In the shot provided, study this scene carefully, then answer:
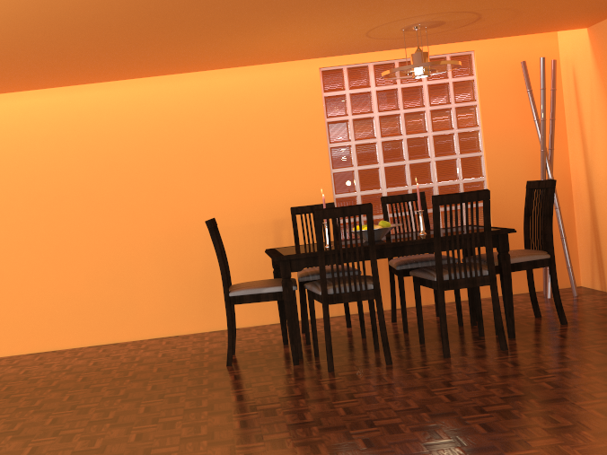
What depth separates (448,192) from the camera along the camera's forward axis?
5644mm

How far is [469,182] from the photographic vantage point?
5.66 metres

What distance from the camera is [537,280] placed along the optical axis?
5.73m

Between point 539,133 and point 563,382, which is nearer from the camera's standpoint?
point 563,382

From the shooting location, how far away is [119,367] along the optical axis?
179 inches

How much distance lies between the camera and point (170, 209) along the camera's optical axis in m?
5.41

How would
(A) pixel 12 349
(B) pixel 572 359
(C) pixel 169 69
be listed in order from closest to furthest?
(B) pixel 572 359, (C) pixel 169 69, (A) pixel 12 349

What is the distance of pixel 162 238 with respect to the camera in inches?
213

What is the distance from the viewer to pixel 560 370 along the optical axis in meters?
3.52

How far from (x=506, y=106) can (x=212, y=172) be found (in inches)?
82.3

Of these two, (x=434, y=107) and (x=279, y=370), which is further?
(x=434, y=107)

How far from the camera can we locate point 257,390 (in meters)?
3.68

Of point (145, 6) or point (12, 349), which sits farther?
point (12, 349)

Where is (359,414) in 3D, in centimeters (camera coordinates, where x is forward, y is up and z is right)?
(315, -73, 22)

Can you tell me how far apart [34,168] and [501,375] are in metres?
3.38

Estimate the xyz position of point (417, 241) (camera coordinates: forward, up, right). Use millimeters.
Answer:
(4142, -74, 584)

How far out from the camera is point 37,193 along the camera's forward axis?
5.30 m

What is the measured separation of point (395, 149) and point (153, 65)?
1863mm

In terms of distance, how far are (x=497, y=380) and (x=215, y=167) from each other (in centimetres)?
267

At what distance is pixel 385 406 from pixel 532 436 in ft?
2.22

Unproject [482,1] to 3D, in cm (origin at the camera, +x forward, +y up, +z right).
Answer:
(400, 111, 87)

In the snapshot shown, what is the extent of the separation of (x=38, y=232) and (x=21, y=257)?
0.20 metres

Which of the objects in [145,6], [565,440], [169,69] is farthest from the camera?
[169,69]
